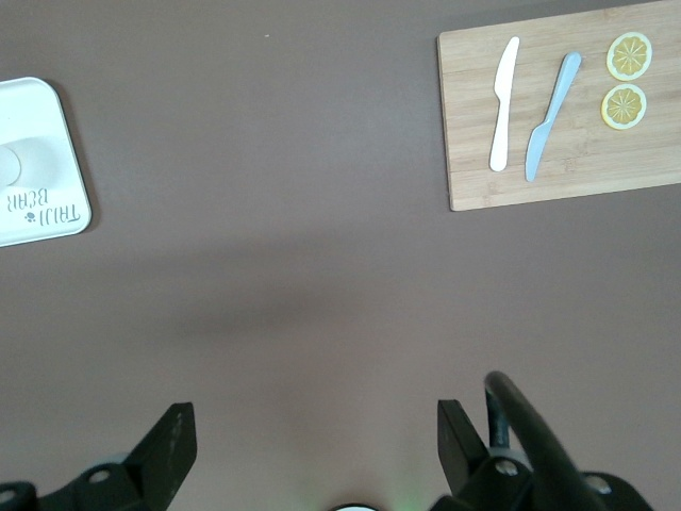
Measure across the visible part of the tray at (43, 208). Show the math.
True size: about 22.2 cm
Edges: (46, 82), (46, 238)
Apparent size = 238 - 82 = 156 px
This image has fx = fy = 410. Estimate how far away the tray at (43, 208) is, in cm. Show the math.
Depth = focal length * true size / apparent size = 410 * 22.2 / 156 = 58.3 cm
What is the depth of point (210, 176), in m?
0.59
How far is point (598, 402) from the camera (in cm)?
65.5
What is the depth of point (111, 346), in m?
0.65
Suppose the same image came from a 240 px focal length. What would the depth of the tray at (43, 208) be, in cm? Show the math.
Depth = focal length * true size / apparent size = 240 * 22.2 / 156 = 34.2 cm
